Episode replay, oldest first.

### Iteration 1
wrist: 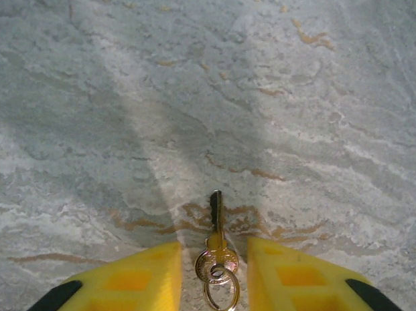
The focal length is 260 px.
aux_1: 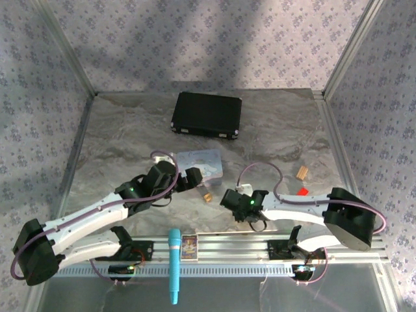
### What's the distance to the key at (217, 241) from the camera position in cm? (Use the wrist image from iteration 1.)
9.0 cm.


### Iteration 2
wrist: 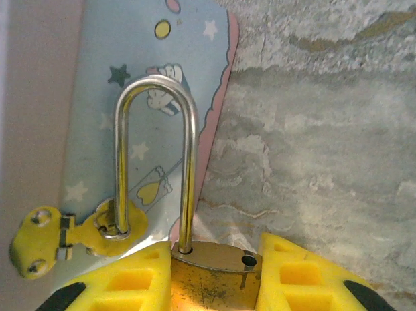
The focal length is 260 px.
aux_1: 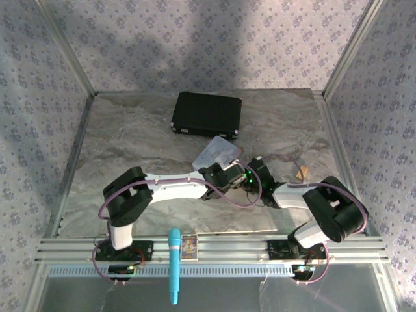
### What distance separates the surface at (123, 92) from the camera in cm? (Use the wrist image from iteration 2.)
7.0 cm.

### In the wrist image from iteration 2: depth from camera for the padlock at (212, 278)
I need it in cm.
7.3 cm.

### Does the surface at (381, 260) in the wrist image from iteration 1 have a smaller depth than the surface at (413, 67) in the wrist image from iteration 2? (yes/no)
No.

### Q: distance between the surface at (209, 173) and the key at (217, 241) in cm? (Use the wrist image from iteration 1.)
2.4 cm.

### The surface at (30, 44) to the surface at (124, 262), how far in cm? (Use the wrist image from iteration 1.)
7.5 cm.

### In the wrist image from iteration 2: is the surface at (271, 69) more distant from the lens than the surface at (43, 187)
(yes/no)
Yes.

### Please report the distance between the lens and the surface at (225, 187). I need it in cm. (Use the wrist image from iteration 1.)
9.0 cm.

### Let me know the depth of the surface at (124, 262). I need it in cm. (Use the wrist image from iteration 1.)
7.5 cm.

